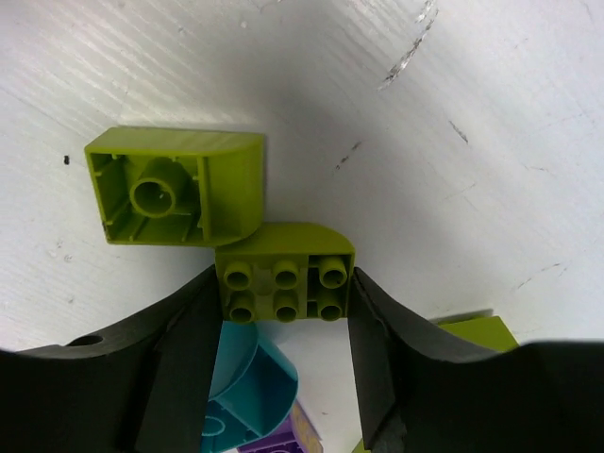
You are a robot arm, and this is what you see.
Estimate the distance between the camera and the lime green curved plastic brick seen at column 173, row 186. about 106 mm
Jaw opening for the lime green curved plastic brick seen at column 173, row 186? about 50 mm
